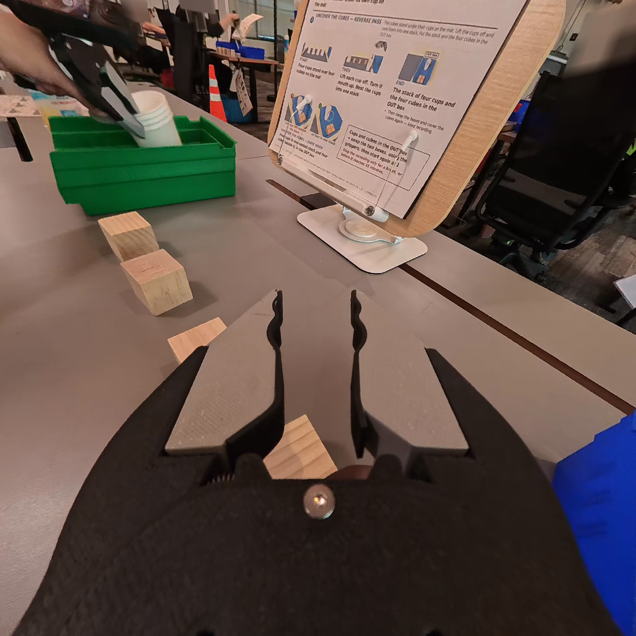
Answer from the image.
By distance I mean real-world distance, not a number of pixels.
<question>How far does the spot at pixel (115, 276) sit from the spot at pixel (450, 254)?</question>
<answer>~0.546 meters</answer>
<question>Give the depth of the spot at pixel (204, 351) relative to the camera.</question>
<answer>~0.091 meters</answer>
<question>How long would a straight line from the spot at pixel (158, 170) to the spot at pixel (349, 472) be?</question>
<answer>~0.548 meters</answer>
